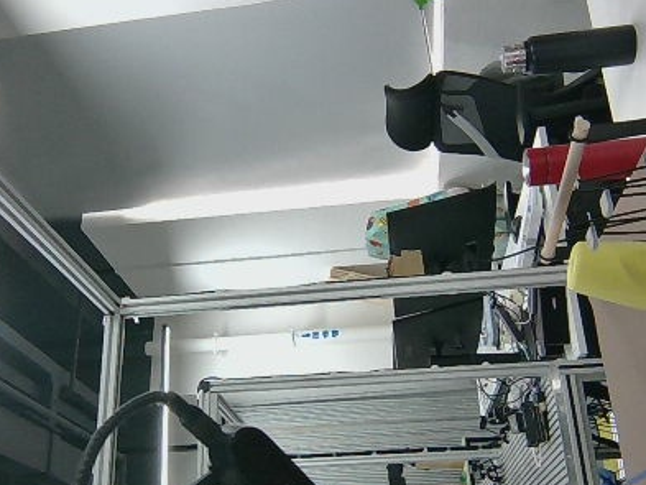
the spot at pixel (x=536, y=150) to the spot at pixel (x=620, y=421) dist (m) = 0.48
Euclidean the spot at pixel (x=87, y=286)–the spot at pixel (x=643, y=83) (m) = 1.05
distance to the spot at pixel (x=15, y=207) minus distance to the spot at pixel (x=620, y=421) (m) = -0.19
